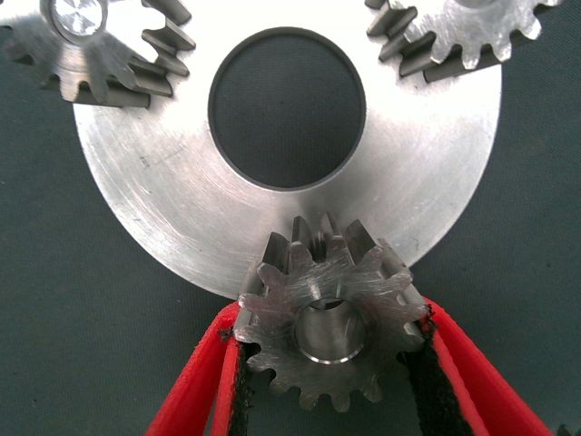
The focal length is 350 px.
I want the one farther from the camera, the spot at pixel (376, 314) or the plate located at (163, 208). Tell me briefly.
The plate located at (163, 208) lies farther out.
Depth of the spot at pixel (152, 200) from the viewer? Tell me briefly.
I'd say 120 millimeters.
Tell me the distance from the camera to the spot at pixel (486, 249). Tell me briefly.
About 133 millimeters.
